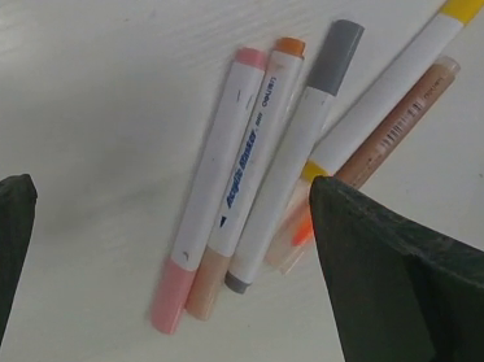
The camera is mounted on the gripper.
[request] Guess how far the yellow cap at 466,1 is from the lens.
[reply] 8in.
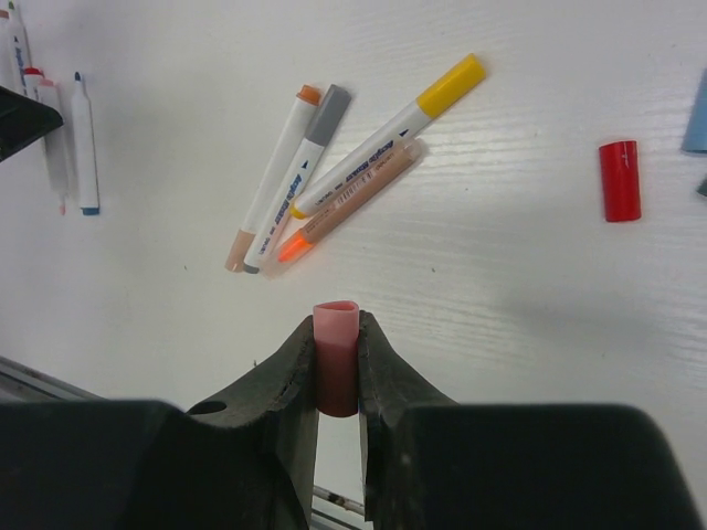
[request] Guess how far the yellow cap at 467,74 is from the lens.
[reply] 7in.
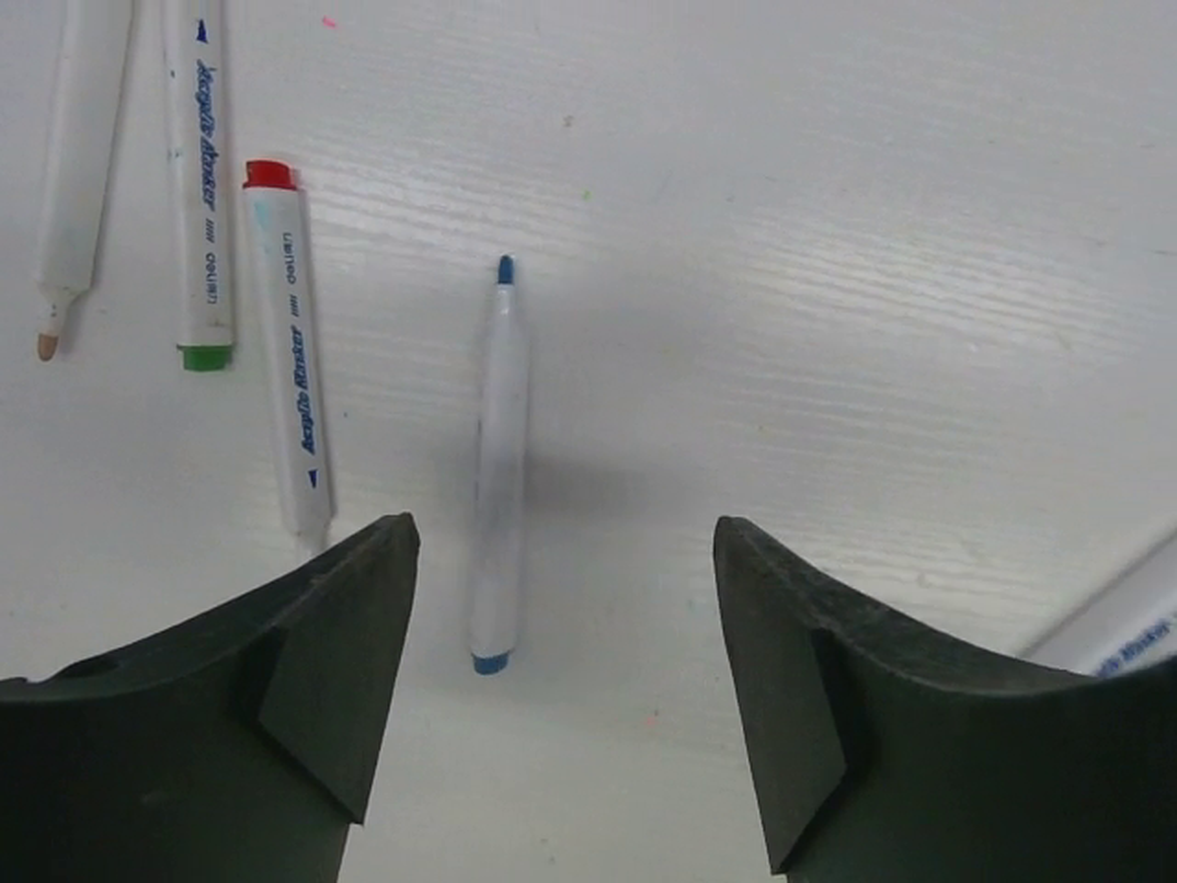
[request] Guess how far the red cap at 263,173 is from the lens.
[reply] 7in.
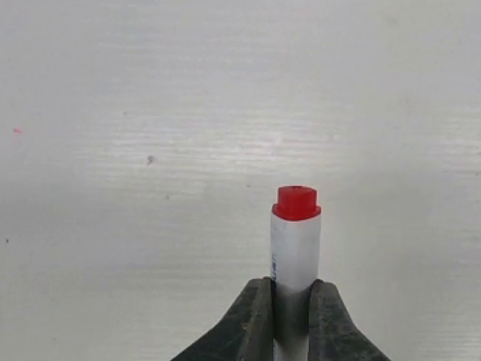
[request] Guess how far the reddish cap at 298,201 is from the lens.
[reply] 5in.
